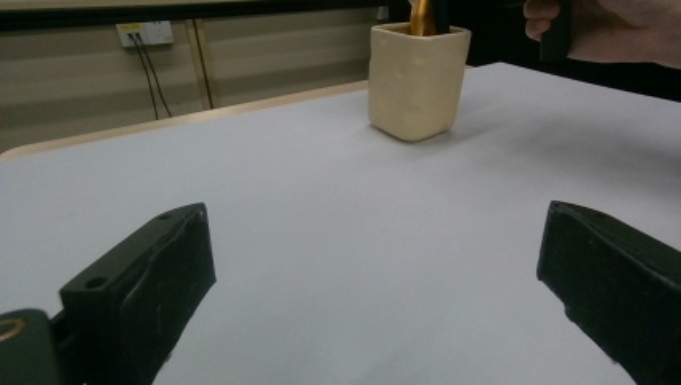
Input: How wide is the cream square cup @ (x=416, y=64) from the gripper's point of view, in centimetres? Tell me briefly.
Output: To fit around the cream square cup @ (x=416, y=64), the fingers should spread 9.4 cm.
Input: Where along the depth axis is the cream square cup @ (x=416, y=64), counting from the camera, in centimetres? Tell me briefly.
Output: The depth of the cream square cup @ (x=416, y=64) is 32.8 cm.
